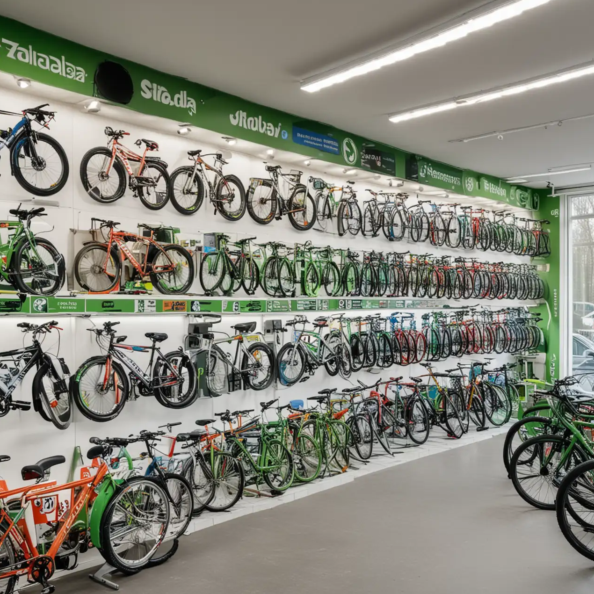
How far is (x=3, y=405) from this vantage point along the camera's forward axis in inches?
165

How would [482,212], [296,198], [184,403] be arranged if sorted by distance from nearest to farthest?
[184,403] < [296,198] < [482,212]

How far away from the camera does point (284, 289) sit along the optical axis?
22.4 ft

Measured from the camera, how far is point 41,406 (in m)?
4.49

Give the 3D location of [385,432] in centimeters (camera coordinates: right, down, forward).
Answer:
(121, 187, 779)

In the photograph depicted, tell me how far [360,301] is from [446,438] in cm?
256

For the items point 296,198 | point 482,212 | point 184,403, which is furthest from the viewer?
point 482,212

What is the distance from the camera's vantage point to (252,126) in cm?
650

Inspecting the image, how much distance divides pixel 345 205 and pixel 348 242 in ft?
1.73

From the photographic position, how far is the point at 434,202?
979 cm

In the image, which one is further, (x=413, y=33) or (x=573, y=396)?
(x=573, y=396)

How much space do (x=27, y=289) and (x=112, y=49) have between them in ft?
7.44

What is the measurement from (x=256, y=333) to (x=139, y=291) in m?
1.82

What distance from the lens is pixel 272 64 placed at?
17.9 ft

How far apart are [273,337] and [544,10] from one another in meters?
4.25

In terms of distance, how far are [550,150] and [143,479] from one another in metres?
7.40

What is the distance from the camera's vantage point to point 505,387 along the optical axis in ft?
31.1

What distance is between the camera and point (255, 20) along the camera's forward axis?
15.0ft

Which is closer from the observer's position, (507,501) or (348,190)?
(507,501)

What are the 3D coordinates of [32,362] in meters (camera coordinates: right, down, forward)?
(-2.02, 0.50, 4.43)

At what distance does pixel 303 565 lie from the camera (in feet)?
14.1

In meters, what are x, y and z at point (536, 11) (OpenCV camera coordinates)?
(1.80, -2.15, 4.35)

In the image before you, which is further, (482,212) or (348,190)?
(482,212)
